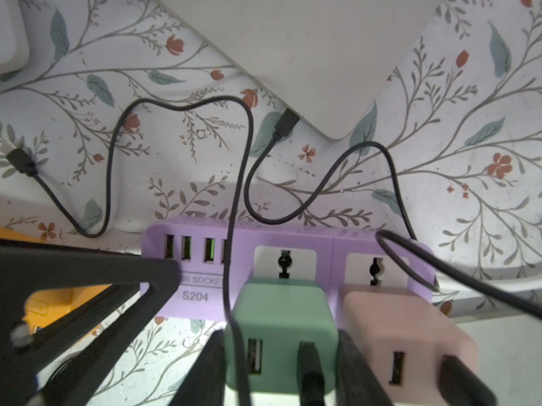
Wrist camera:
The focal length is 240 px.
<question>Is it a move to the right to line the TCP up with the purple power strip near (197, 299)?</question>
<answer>No.</answer>
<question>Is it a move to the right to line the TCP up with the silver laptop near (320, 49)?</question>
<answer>Yes.</answer>
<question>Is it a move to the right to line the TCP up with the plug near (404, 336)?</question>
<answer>Yes.</answer>
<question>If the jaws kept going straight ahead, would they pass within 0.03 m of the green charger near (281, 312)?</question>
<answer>Yes.</answer>
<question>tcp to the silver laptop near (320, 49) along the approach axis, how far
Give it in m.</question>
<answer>0.110 m.</answer>
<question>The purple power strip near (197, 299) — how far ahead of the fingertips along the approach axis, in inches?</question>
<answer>1.4 in.</answer>
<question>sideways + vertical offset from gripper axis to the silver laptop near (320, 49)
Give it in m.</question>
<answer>Right: 0.023 m / up: 0.103 m.</answer>
